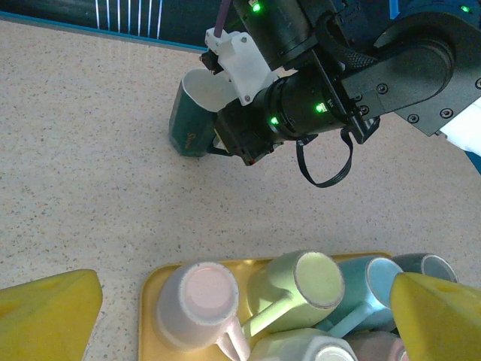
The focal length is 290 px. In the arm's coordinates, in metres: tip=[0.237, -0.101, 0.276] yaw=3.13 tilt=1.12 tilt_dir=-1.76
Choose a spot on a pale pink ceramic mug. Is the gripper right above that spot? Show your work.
Pale pink ceramic mug: at (198, 302)
Spot straight below the gripper: (159, 354)
Offset right in the picture ≈ 0.016 m
Offset up in the picture ≈ 0.030 m
Picture right, in the arm's axes = (cos(yaw), sin(yaw)) = (cos(3.13), sin(3.13)) = (-1.000, 0.012)
Picture up, in the arm's axes = (-sin(yaw), cos(yaw)) = (-0.012, -1.000)
Move = offset right × picture right + offset up × picture up = 0.016 × (-1.000, 0.012) + 0.030 × (-0.012, -1.000) = (-0.016, -0.030) m
Target = tip + move = (0.237, -0.101) + (-0.016, -0.030) = (0.221, -0.131) m
Length of the move = √((-0.016)² + (-0.030)²) = 0.034 m
Lined up (within 0.02 m)? 0.034 ≥ 0.02, so no
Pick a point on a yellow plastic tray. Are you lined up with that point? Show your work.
Yellow plastic tray: at (154, 349)
Spot straight below the gripper: (159, 354)
Offset right in the picture ≈ -0.006 m
Offset up in the picture ≈ 0.005 m
Picture right, in the arm's axes = (cos(yaw), sin(yaw)) = (cos(3.13), sin(3.13)) = (-1.000, 0.012)
Picture up, in the arm's axes = (-sin(yaw), cos(yaw)) = (-0.012, -1.000)
Move = offset right × picture right + offset up × picture up = -0.006 × (-1.000, 0.012) + 0.005 × (-0.012, -1.000) = (0.006, -0.005) m
Target = tip + move = (0.237, -0.101) + (0.006, -0.005) = (0.243, -0.106) m
Length of the move = √(0.006² + (-0.005)²) = 0.008 m
Lined up (within 0.02 m)? 0.008 < 0.02, so yes
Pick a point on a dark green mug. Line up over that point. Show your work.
Dark green mug: at (204, 93)
Spot straight below the gripper: (159, 354)
Offset right in the picture ≈ -0.001 m
Offset up in the picture ≈ 0.285 m
Picture right, in the arm's axes = (cos(yaw), sin(yaw)) = (cos(3.13), sin(3.13)) = (-1.000, 0.012)
Picture up, in the arm's axes = (-sin(yaw), cos(yaw)) = (-0.012, -1.000)
Move = offset right × picture right + offset up × picture up = -0.001 × (-1.000, 0.012) + 0.285 × (-0.012, -1.000) = (-0.002, -0.285) m
Target = tip + move = (0.237, -0.101) + (-0.002, -0.285) = (0.235, -0.386) m
Length of the move = √((-0.002)² + (-0.285)²) = 0.285 m
Lined up to begin with (within 0.02 m)? 0.285 ≥ 0.02, so no
